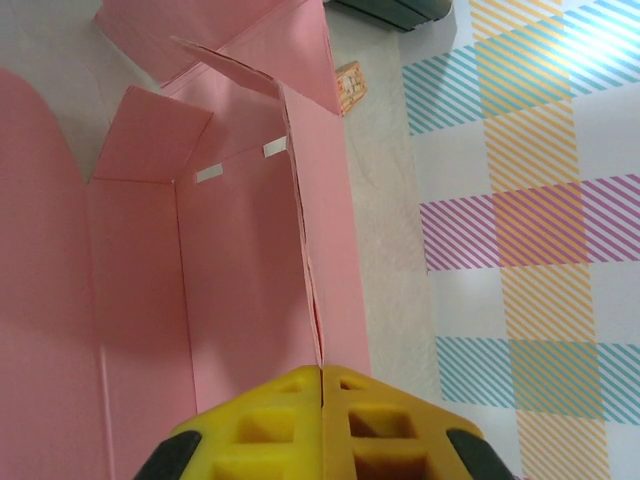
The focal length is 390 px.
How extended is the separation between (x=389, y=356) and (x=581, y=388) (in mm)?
229

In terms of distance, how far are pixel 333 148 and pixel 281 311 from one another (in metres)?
0.06

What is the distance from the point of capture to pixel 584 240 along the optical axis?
0.41 metres

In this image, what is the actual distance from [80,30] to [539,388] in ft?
1.72

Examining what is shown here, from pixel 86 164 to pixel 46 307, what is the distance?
2.32 inches

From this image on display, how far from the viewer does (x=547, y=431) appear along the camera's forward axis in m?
0.45

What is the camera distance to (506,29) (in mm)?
423

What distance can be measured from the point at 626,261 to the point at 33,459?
483 millimetres

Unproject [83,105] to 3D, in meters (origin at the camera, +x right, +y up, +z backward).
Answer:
(-0.096, 0.056, -0.162)

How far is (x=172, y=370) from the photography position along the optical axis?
0.18 m

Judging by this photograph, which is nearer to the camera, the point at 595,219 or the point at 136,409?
the point at 136,409

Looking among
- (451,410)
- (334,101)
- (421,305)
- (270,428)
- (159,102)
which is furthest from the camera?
(451,410)

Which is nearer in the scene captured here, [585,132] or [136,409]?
[136,409]

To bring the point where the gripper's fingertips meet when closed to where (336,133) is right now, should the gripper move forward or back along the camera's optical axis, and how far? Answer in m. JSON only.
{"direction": "forward", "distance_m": 0.035}

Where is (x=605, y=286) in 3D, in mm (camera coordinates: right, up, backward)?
(299, -46, -400)

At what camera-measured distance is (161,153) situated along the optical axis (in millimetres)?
170

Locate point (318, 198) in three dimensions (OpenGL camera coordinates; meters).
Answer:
(0.001, 0.012, -0.111)

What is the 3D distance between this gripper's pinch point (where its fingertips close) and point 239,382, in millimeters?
79

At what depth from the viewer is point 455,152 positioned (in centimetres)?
46.9

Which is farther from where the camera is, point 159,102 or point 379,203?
point 379,203

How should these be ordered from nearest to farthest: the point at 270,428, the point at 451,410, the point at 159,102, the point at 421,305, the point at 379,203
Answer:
the point at 270,428
the point at 159,102
the point at 379,203
the point at 421,305
the point at 451,410

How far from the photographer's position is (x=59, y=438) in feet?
0.47

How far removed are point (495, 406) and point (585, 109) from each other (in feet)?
1.15

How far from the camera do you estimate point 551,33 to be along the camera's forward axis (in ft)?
1.32

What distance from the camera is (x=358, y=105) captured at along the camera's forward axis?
36.7 cm

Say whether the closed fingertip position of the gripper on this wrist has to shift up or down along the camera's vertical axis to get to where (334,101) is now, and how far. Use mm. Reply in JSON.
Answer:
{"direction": "up", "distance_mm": 81}

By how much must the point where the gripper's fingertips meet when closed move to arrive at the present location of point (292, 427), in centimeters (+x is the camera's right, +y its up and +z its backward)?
(-0.6, 0.1, 2.2)
